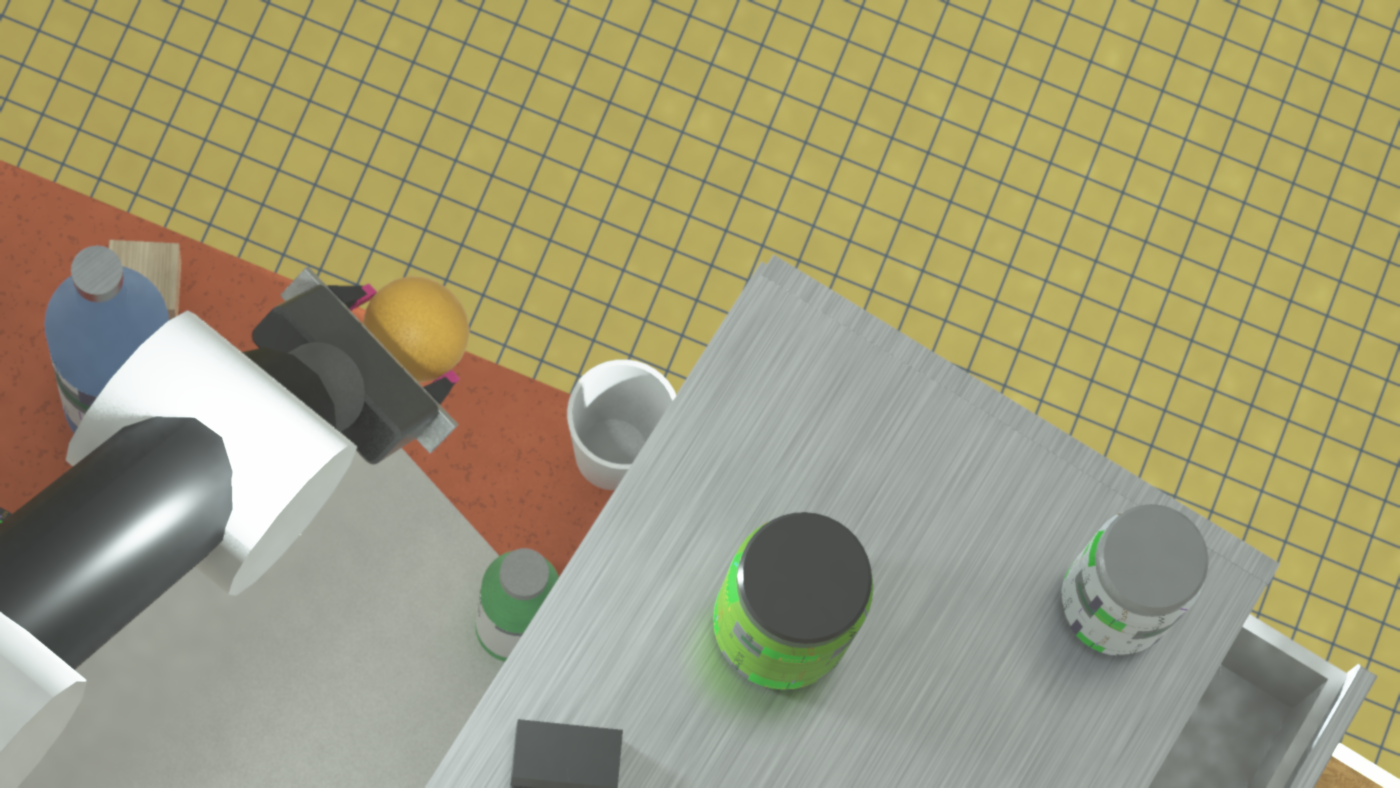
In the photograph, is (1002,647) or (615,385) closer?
(1002,647)

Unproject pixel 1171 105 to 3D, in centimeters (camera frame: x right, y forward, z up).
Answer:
(43.3, 380.6, 26.5)

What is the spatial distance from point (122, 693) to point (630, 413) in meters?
0.38

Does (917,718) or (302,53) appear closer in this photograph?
(917,718)

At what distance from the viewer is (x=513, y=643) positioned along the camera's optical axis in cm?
264.7

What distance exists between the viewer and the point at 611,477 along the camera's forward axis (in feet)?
8.82

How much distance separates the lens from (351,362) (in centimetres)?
225.7

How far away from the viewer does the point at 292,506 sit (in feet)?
6.94

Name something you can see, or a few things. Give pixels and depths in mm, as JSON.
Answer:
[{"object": "cup", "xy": [615, 418], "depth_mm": 2753}]

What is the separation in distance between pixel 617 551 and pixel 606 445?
0.55 m

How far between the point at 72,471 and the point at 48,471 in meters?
0.67

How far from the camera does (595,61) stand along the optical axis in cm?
376.8

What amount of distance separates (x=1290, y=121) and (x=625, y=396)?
127.2 centimetres

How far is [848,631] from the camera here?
210.0 centimetres

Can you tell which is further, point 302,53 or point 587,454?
point 302,53

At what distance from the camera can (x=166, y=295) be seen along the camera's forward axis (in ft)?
8.88

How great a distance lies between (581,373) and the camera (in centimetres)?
369.2

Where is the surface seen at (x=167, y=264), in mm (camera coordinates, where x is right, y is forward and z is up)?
(-348, 2713, 85)
